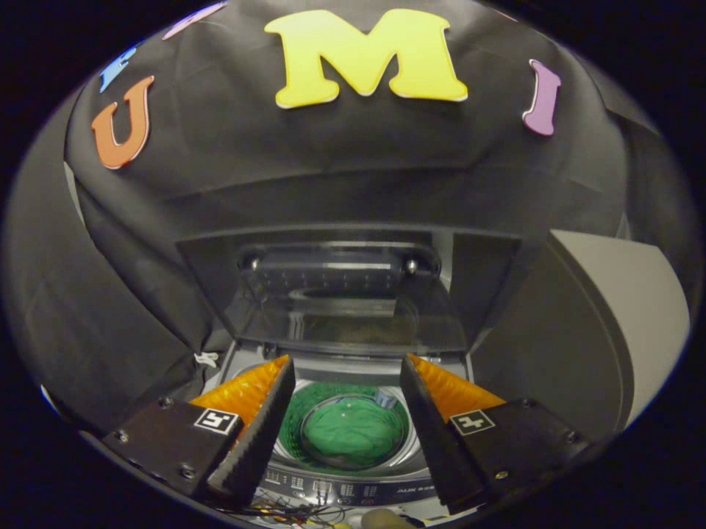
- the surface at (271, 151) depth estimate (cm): 40.0
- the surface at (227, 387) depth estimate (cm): 9.3
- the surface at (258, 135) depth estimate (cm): 37.1
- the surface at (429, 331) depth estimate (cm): 27.2
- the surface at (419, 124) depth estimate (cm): 36.9
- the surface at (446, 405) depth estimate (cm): 8.4
